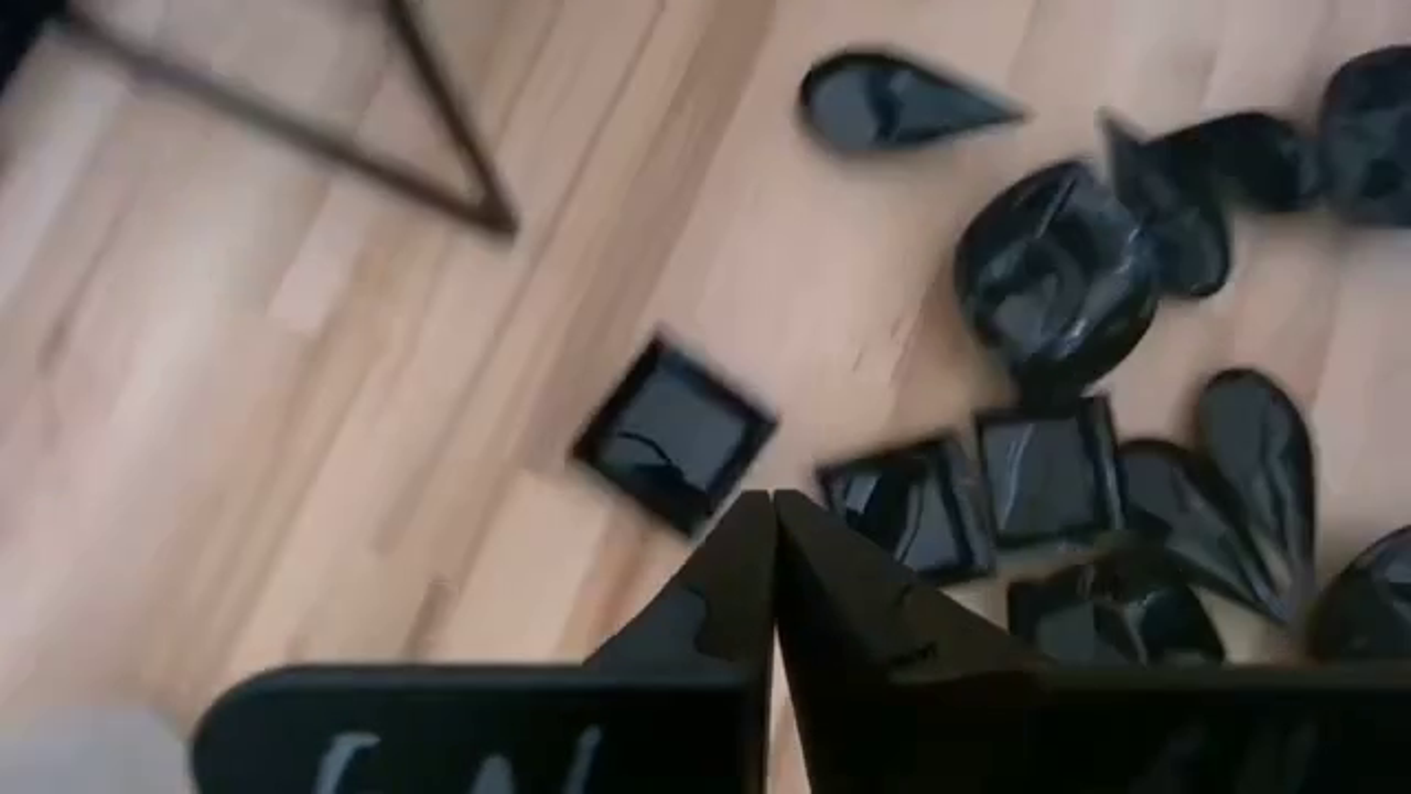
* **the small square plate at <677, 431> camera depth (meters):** 0.288
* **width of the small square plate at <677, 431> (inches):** 2.4
